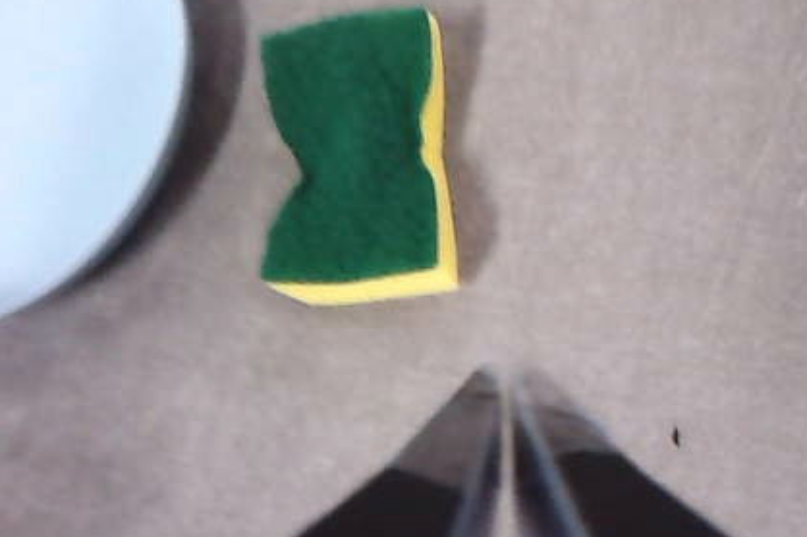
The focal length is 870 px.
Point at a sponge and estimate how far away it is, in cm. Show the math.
Position in the image: (361, 230)
Opposite edges: (341, 17), (361, 302)
Size in the image = sqrt((361 - 341)**2 + (302 - 17)**2) = 286 px
Physical size ~ 10.2 cm
Distance = focal length * physical size / size in the image = 870 * 10.2 / 286 = 31.0 cm
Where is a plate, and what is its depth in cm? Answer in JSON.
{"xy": [31, 93], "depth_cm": 39.0}
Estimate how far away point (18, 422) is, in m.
0.36
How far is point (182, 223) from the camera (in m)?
0.36
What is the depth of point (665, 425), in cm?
28.5
